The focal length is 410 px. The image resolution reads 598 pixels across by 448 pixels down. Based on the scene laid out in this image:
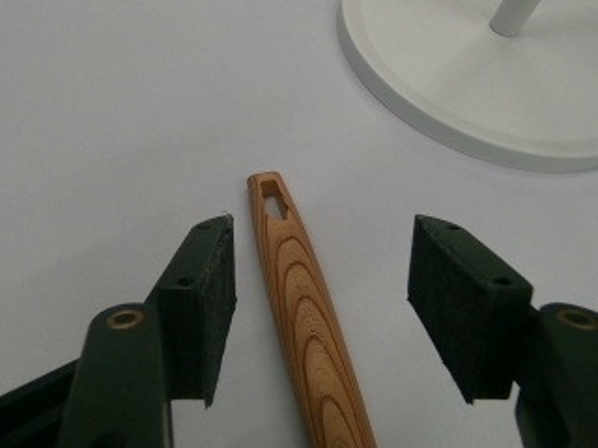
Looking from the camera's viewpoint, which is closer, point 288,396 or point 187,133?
point 288,396

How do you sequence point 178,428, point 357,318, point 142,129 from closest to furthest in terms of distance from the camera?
1. point 178,428
2. point 357,318
3. point 142,129

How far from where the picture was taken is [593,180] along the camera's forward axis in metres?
0.22

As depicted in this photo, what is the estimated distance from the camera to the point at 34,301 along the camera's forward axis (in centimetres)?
15.3

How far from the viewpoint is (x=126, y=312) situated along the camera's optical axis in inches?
2.70

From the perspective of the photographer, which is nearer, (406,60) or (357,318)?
(357,318)

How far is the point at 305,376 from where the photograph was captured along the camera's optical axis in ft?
0.47

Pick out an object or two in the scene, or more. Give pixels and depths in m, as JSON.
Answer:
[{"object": "wooden handle", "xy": [301, 308], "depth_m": 0.152}]

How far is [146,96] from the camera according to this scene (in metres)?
0.21

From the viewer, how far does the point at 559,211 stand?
209 mm

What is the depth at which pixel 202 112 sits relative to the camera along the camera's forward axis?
0.692ft

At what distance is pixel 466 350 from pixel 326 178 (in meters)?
0.13

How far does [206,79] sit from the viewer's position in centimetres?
22.3

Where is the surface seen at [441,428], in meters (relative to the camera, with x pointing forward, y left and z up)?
(0.151, -0.052, -0.075)

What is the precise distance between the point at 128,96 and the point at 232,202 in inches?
3.42

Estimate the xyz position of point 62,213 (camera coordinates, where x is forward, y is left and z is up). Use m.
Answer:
(0.173, 0.104, 0.005)

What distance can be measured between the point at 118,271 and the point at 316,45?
0.18 m

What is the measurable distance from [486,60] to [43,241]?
26.1 centimetres
